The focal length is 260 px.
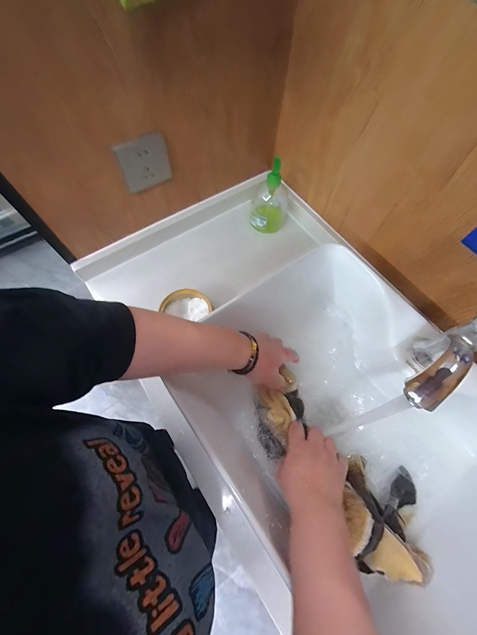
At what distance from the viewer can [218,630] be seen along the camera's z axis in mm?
893

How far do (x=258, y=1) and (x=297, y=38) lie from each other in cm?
8.4

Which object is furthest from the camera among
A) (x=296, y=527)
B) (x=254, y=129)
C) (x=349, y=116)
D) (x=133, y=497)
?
(x=254, y=129)

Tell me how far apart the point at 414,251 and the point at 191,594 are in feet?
1.773

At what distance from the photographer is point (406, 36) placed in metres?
0.318

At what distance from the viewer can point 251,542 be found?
1002 millimetres

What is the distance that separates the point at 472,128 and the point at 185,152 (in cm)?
43.7

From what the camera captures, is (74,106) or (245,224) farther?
(245,224)

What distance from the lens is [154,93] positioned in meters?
0.380

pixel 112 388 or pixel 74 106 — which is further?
pixel 112 388

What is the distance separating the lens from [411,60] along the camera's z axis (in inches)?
12.77

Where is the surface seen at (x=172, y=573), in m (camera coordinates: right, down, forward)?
(-0.051, 0.195, 0.196)

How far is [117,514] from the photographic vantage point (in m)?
0.193

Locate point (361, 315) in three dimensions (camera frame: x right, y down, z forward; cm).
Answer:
(22.2, -0.4, 46.6)

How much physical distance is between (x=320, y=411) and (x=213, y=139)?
54.7cm

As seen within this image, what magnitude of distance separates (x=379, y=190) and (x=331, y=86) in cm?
18.4

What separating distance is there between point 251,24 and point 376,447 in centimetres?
68.9

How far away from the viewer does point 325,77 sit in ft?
1.386

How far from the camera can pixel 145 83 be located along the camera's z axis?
1.193 feet

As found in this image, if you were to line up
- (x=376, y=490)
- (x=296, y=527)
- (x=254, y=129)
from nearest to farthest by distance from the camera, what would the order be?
(x=296, y=527), (x=376, y=490), (x=254, y=129)

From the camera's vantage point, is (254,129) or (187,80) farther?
(254,129)

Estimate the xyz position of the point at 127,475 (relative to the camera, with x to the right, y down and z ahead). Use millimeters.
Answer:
(-90, 129, 210)

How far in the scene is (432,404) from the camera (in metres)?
0.249
